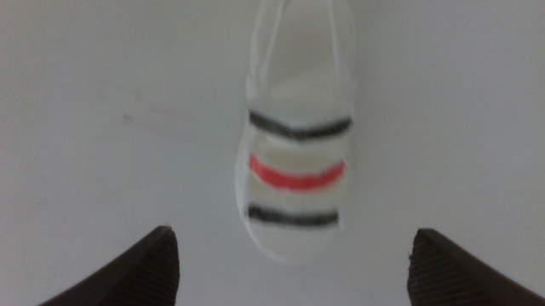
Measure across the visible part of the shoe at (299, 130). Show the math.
Real size ≈ 5.1 cm
Edges: (244, 126), (349, 134)
Apparent size = √((349 − 244)² + (134 − 126)²) = 105 px
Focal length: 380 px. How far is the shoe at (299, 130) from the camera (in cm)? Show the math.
Distance from the camera = focal length × real size ÷ apparent size = 380 × 5.1 ÷ 105 = 18.5 cm
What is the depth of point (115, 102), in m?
0.192
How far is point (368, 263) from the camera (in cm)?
20.1
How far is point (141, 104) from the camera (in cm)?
19.2
